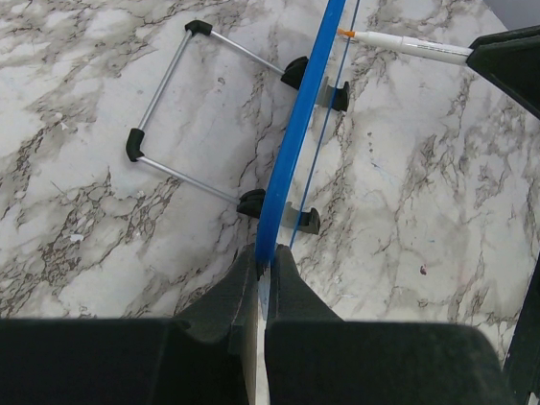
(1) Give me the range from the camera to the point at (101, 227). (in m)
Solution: approx. 0.278 m
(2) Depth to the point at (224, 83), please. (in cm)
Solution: approx. 35.2 cm
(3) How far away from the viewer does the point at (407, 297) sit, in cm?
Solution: approx. 36.5 cm
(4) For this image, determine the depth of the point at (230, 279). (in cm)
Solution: approx. 10.8 cm
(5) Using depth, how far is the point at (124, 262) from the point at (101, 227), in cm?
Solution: approx. 3.0 cm
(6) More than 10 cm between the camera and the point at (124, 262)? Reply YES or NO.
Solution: YES
